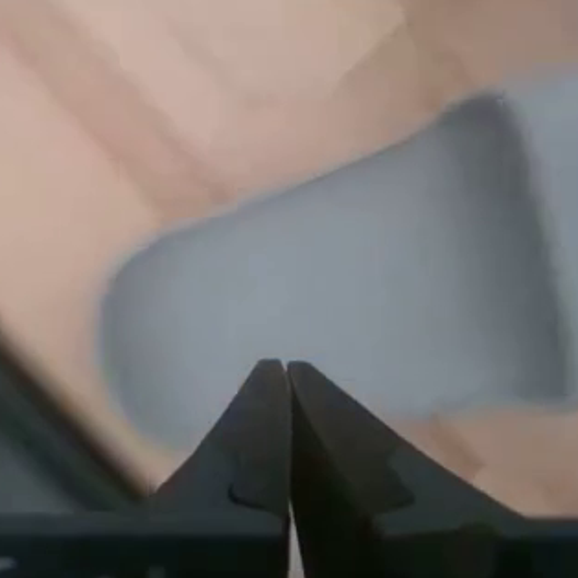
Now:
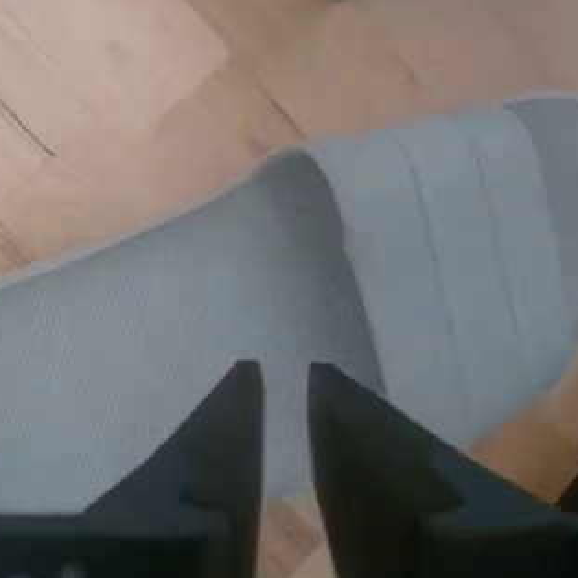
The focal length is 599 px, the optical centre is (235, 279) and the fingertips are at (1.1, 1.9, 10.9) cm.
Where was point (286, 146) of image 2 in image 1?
[459, 97]
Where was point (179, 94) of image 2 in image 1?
[361, 53]
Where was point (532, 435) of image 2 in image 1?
out of view
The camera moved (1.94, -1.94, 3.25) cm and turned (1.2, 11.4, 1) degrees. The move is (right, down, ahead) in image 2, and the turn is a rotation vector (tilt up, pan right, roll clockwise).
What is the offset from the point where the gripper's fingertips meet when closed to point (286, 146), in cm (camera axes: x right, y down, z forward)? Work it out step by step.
Same point in image 1: (459, 97)
Lens distortion: small
With the camera's turn undone = (459, 97) rotated by (-1.2, -11.4, -1) degrees = (327, 117)
Disparity in x = 327 - 286 = 41 px
Pixels from centre = 327 - 235 = 92 px
Depth = (focal length * move right - pixels from centre * move ahead) / disparity = (599 * 1.94 - 92 * 3.25) / 41 = (1162.06 - 299) / 41 = 863.06 / 41 = 21.1 cm
Right of the camera = (x - centre x) * depth / focal length = (286 - 235) * 21.1 / 599 = 1.8 cm
Down from the camera = (y - centre y) * depth / focal length = (146 - 279) * 21.1 / 599 = -4.7 cm
From the fingertips = (right, down, depth) - fingertips = (1.8, -4.7, 21.1) - (1.1, 1.9, 10.9) = (0.7, -6.6, 10.2) cm
Between the fingers? no
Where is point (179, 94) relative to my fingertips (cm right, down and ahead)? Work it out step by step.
Same point in image 1: (361, 53)
Lens distortion: small
With the camera's turn undone = (361, 53) rotated by (-1.2, -11.4, -1) degrees = (236, 71)
Disparity in x = 236 - 179 = 57 px
Pixels from centre = 236 - 235 = 1 px
Depth = (focal length * move right - pixels from centre * move ahead) / disparity = (599 * 1.94 - 1 * 3.25) / 57 = (1162.06 - 3.25) / 57 = 1158.81 / 57 = 20.3 cm
Right of the camera = (x - centre x) * depth / focal length = (179 - 235) * 20.3 / 599 = -1.9 cm
Down from the camera = (y - centre y) * depth / focal length = (94 - 279) * 20.3 / 599 = -6.3 cm
From the fingertips = (right, down, depth) - fingertips = (-1.9, -6.3, 20.3) - (1.1, 1.9, 10.9) = (-3.0, -8.2, 9.4) cm
Between the fingers? no
